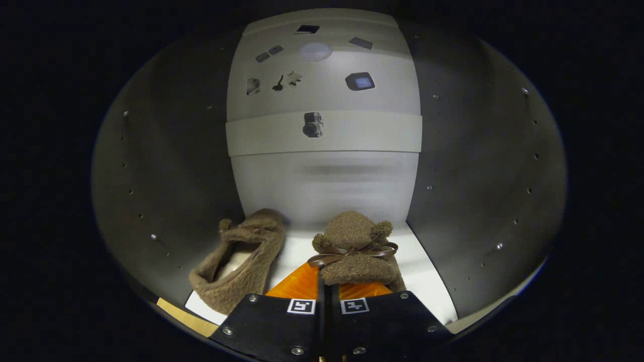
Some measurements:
**Question:** What's the camera's distance to the white shelf floor @ (427, 282)?
[A] 6.0 in
[B] 20.9 in
[C] 39.0 in
[D] 11.2 in
**Answer:** A

**Question:** What's the camera's distance to point (218, 208)?
[A] 4.1 in
[B] 8.9 in
**Answer:** B

**Question:** What's the camera's distance to point (412, 233)?
[A] 18.8 in
[B] 62.4 in
[C] 10.3 in
[D] 34.3 in
**Answer:** C

**Question:** What's the camera's distance to point (217, 167)?
[A] 2.1 in
[B] 3.4 in
[C] 8.8 in
[D] 5.5 in
**Answer:** C

